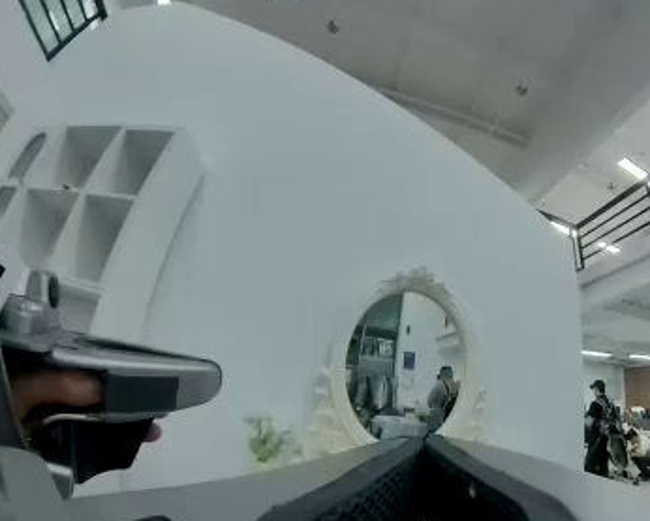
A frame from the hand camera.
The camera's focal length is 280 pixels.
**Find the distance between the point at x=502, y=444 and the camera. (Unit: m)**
Around 0.765 meters.

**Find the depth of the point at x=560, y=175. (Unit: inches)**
Around 145.0 inches.

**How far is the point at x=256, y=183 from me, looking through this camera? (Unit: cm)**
Around 120.6 centimeters.

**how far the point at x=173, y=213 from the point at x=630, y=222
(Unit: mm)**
Around 4153 millimeters.

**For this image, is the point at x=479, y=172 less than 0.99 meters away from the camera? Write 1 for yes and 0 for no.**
0

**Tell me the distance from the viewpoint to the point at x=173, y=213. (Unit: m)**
Around 1.165 meters.

